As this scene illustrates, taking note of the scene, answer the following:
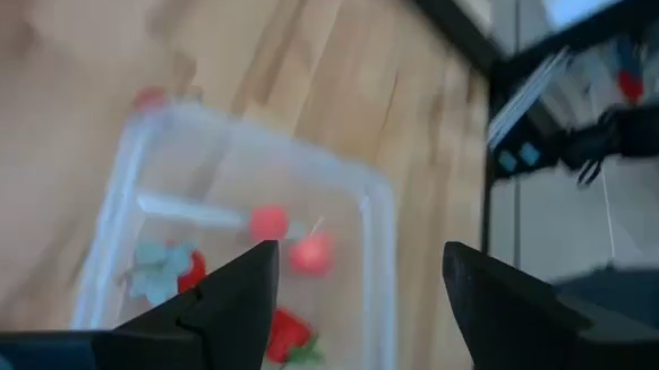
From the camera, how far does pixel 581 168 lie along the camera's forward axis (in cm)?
66.6

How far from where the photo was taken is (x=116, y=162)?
0.707 ft

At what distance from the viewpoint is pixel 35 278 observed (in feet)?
0.589

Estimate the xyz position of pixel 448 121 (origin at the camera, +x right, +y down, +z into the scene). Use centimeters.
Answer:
(15.1, -8.0, 46.6)

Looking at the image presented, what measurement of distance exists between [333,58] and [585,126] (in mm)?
539

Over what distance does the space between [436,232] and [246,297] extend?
13.58 inches

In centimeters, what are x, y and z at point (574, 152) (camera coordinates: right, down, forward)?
(44.0, -5.9, 65.4)

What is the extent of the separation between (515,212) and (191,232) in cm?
210.8

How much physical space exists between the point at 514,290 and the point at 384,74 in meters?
0.362

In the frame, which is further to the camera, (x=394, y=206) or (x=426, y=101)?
(x=426, y=101)

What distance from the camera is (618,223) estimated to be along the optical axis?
7.858ft

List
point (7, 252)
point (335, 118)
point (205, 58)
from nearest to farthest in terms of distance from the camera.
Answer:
1. point (7, 252)
2. point (205, 58)
3. point (335, 118)

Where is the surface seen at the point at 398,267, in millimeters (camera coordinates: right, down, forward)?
(64, 77, 342)

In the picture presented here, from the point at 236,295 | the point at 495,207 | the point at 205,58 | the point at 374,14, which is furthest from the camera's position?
the point at 495,207

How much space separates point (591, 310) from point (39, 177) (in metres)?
0.238

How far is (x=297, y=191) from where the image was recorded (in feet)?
0.960

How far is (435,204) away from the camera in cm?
40.3

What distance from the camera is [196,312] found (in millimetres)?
63

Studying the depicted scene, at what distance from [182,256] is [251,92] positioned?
147mm

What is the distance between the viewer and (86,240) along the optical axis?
197 mm

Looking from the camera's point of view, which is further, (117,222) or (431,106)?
(431,106)

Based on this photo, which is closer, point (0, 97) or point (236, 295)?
point (236, 295)

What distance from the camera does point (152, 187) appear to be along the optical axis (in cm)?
22.5
